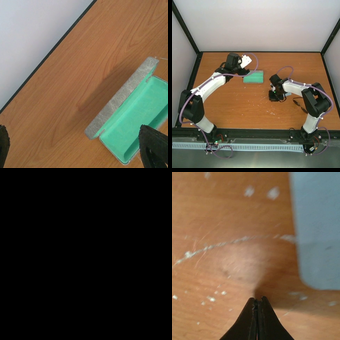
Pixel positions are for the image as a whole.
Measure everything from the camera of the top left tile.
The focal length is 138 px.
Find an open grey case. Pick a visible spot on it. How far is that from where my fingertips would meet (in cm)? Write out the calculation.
Where the fingertips would meet: pixel (72, 134), depth ≈ 9.5 cm
Open grey case: pixel (124, 94), depth ≈ 20.6 cm
Forward = object depth - fingertip depth = 20.6 - 9.5 = 11.1 cm
Right of the fingertips ≈ 8.0 cm
Down from the fingertips ≈ -1.9 cm
Distance = √(forward² + right² + down²) = √(11.1² + 8.0² + (-1.9)²) = 13.8 cm
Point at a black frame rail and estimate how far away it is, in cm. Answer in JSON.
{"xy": [49, 53], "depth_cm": 46.5}
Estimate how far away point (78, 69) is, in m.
0.37
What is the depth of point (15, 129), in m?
0.39
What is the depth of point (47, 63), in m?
0.43
